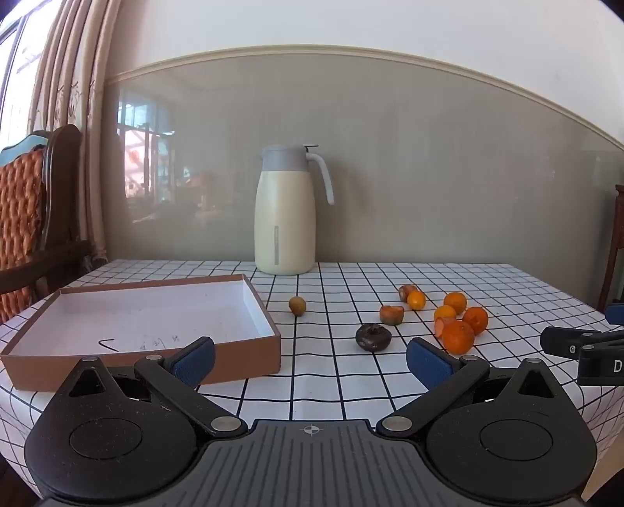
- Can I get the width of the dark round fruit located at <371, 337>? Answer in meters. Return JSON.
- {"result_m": 0.042}
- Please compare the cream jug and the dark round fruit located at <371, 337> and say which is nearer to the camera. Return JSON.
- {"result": "dark round fruit"}
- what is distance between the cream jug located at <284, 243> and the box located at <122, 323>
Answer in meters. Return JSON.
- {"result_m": 0.350}
